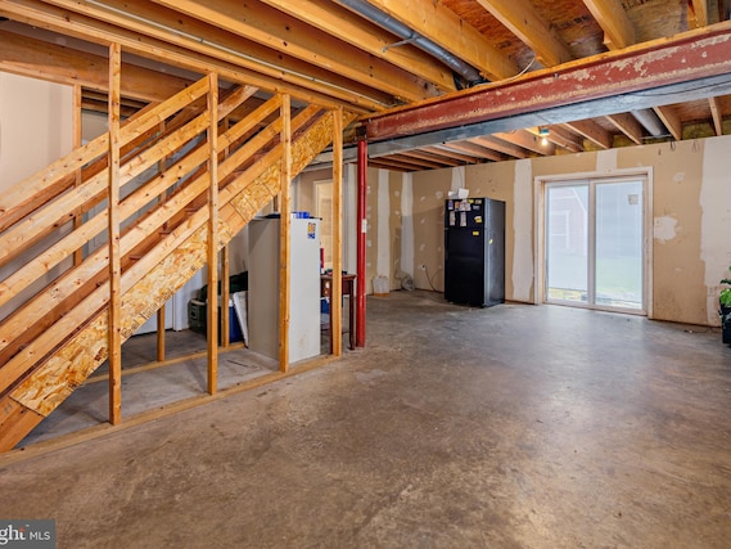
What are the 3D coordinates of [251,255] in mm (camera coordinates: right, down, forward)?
(-1124, -190, 3984)

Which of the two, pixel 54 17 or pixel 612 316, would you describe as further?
pixel 612 316

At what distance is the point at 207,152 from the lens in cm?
294

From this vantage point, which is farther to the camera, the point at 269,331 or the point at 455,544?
the point at 269,331

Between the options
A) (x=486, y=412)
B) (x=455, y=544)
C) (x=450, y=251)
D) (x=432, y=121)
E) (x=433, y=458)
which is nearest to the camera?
(x=455, y=544)

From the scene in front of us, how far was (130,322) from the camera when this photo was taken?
262 cm

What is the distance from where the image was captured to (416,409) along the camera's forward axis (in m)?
2.76

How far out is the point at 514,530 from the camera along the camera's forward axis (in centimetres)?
162

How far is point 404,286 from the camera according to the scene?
8.30 metres

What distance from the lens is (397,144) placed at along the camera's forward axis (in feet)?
13.6

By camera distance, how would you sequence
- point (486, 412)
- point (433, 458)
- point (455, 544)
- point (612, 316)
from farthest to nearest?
1. point (612, 316)
2. point (486, 412)
3. point (433, 458)
4. point (455, 544)

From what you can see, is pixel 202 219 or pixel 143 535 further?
pixel 202 219

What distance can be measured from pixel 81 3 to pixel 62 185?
1381 mm

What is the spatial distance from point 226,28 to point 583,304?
6.04 m

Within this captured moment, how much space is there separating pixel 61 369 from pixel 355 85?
299 centimetres

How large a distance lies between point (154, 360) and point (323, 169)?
4.55 metres

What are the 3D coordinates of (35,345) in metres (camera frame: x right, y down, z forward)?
(-1.84, 0.39, 2.29)

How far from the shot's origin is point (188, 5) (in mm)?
2207

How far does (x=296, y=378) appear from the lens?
3.38 meters

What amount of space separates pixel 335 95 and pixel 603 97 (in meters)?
2.08

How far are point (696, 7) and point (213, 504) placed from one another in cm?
353

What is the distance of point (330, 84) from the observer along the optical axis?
3337mm

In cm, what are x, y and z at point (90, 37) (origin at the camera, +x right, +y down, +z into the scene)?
(-163, -141, 243)
